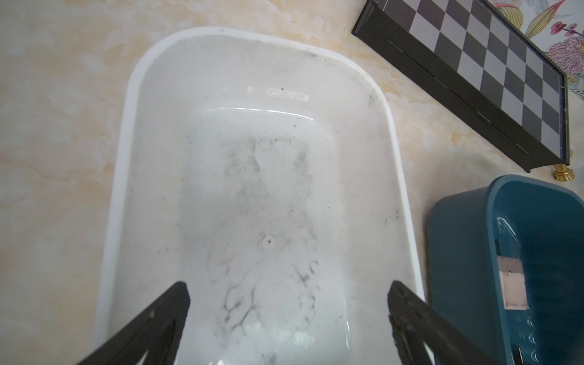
point-to-point distance the spot at pixel 253,294–the white tub near 126,158 - 12.0 cm
the white tub near 126,158 distance from viewpoint - 9.4 cm
depth reading for the spot at pixel 458,261 - 17.2 cm
viewer distance to the spot at pixel 253,294 - 15.6 cm
